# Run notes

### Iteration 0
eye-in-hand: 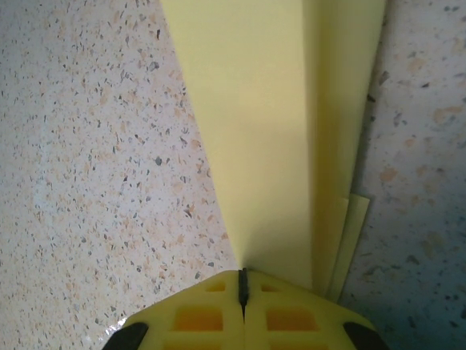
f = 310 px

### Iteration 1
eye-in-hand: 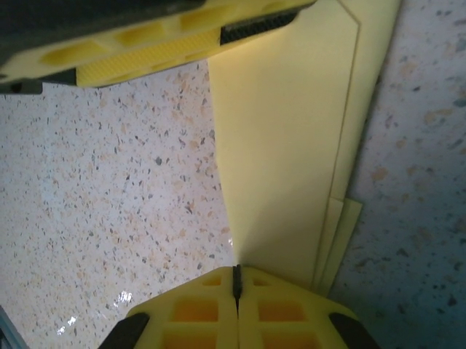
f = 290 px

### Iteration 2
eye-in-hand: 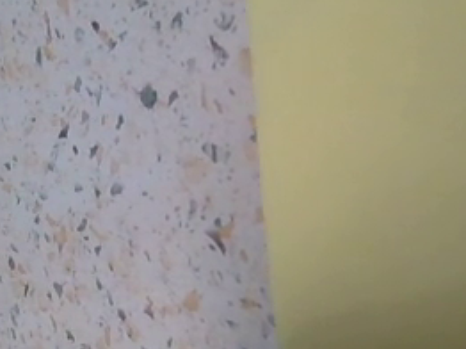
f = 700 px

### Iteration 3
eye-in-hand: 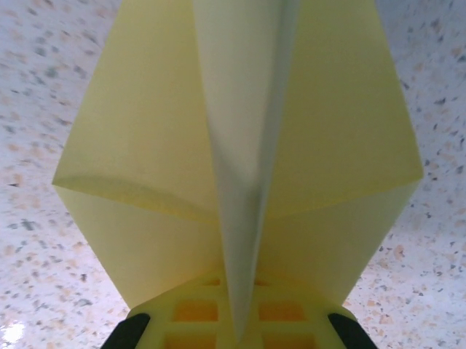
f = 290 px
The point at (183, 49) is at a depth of 8.4 cm.
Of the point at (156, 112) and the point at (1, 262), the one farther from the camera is the point at (1, 262).
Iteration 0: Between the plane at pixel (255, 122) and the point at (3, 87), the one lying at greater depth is the point at (3, 87).
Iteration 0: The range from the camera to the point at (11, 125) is 21.6 cm.
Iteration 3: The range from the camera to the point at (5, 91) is 9.6 cm.
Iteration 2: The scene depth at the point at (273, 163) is 9.0 cm.
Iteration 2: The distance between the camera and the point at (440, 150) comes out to 7.4 cm.
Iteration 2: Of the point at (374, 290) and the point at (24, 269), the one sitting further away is the point at (24, 269).
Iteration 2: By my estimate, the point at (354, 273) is 8.2 cm from the camera.
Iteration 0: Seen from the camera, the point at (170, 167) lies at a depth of 11.7 cm.
